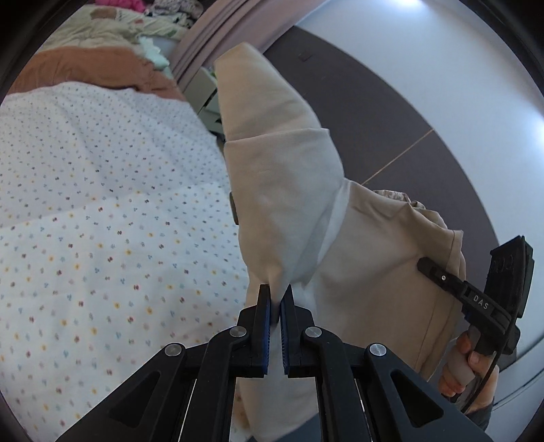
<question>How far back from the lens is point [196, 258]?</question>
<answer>34.2 centimetres</answer>
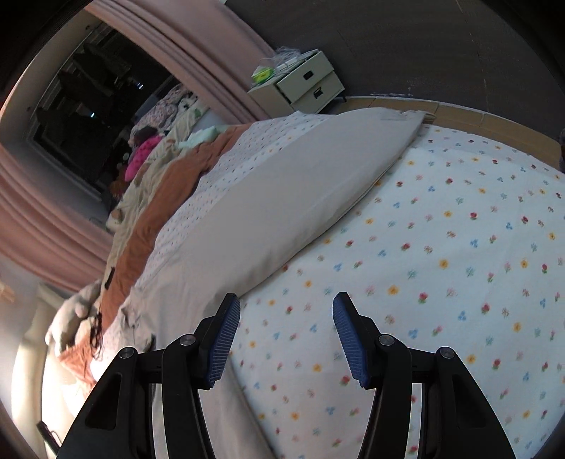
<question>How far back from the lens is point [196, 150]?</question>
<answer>72.6 centimetres</answer>
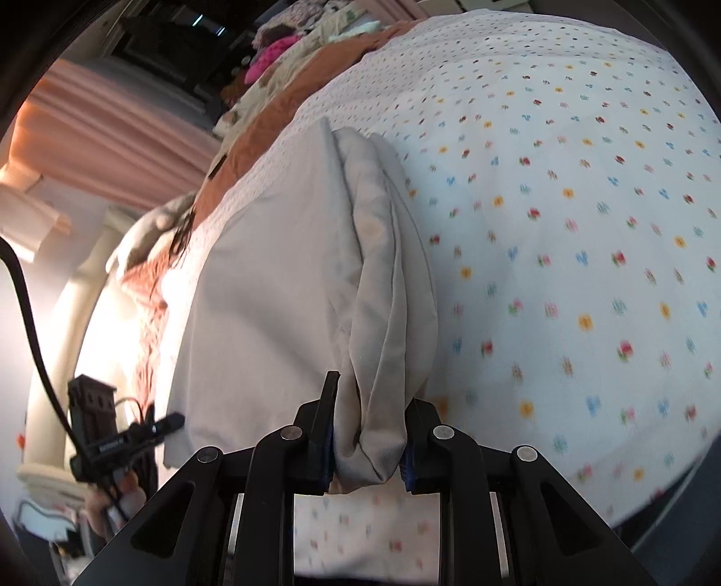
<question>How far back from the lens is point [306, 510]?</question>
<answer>15.2 centimetres</answer>
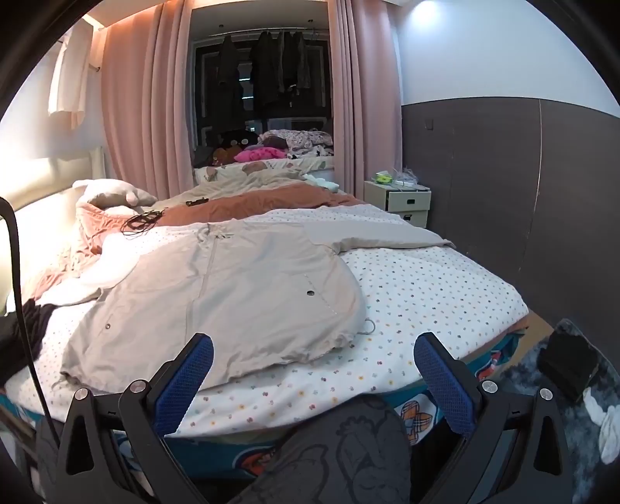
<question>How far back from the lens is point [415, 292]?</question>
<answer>47.8 centimetres</answer>
